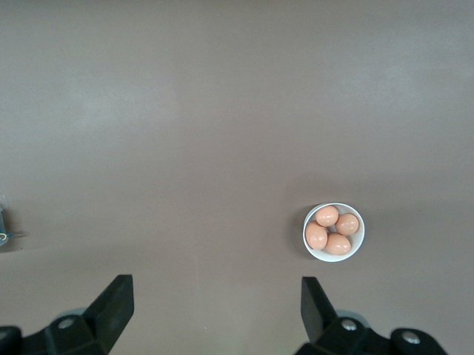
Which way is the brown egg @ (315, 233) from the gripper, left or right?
Right.

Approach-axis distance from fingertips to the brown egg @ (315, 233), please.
Approximately 14.7 inches.

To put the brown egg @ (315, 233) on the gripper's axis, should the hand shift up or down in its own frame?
Down.

